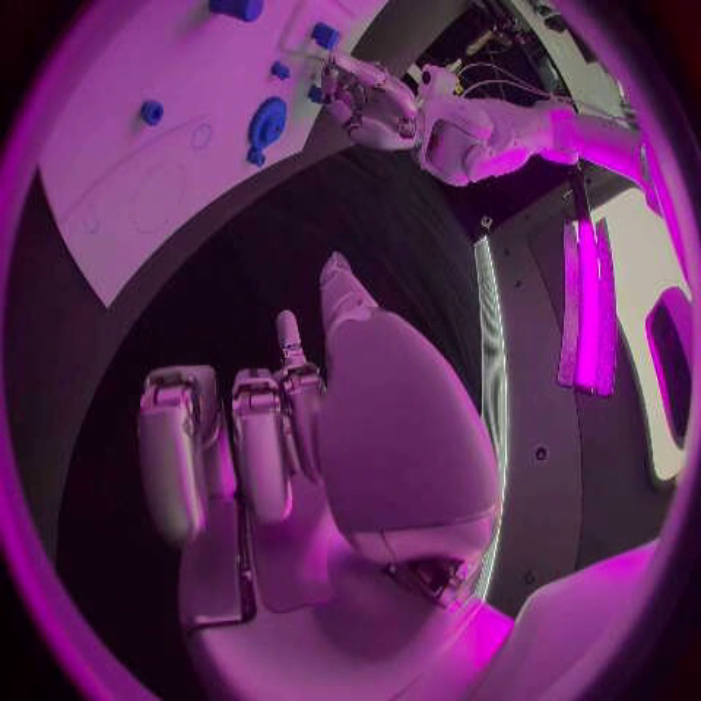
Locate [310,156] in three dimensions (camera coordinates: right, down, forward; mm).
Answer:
(-85, -381, 390)

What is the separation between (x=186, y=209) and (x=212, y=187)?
0.041 metres

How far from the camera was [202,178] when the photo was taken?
6.04 inches

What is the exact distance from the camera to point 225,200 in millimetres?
244

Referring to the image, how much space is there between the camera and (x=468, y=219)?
80.91 inches

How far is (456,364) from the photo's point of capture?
118.0 cm

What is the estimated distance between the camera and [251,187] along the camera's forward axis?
284 mm

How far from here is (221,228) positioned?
0.267 metres

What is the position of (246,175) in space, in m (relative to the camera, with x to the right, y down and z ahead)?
(-0.146, -0.206, 0.225)

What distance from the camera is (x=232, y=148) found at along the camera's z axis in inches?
6.40

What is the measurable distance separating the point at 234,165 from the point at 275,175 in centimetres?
16.2

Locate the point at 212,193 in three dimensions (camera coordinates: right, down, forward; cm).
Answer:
(-17.1, -16.2, 18.7)

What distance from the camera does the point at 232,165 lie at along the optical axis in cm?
18.5

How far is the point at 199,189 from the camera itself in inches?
6.30
